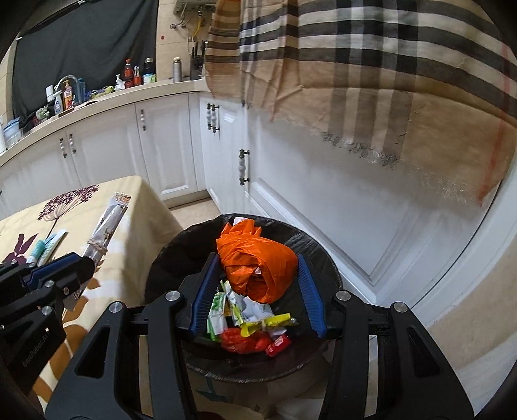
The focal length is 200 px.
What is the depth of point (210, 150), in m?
0.94
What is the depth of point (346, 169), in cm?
28.9
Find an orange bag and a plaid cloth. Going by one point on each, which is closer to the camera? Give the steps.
Orange bag: pixel (243, 251), depth ~ 10.4 cm
Plaid cloth: pixel (413, 95), depth ~ 12.6 cm
Compare the depths: 10.4 < 12.6
Answer: orange bag
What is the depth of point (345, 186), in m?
0.30
